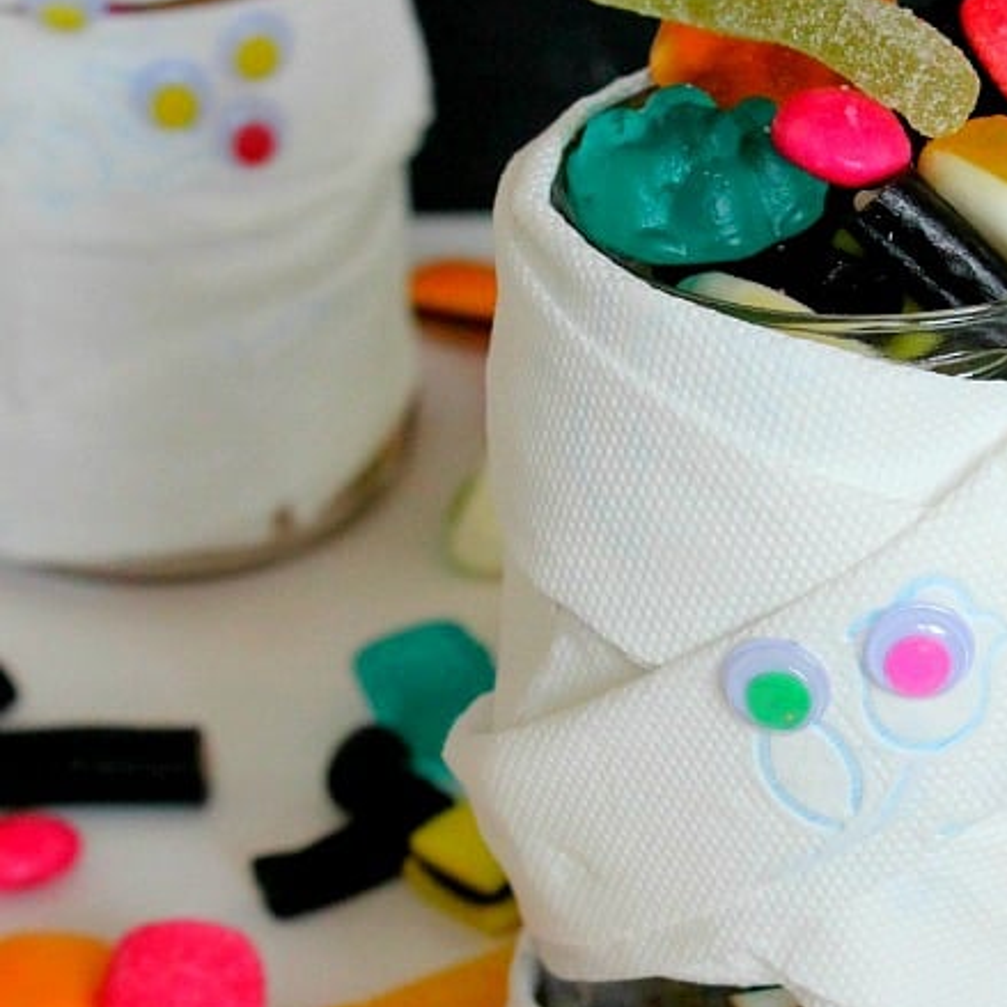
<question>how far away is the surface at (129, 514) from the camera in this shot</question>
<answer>646 mm.</answer>
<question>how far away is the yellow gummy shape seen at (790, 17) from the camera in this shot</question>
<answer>450 mm.</answer>
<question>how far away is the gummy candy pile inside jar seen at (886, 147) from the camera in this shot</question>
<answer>449 mm.</answer>
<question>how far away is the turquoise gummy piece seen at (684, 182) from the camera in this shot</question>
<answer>444 mm.</answer>
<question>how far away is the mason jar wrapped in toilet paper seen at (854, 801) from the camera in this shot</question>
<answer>446 mm.</answer>
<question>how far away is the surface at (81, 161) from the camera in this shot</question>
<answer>617 mm.</answer>
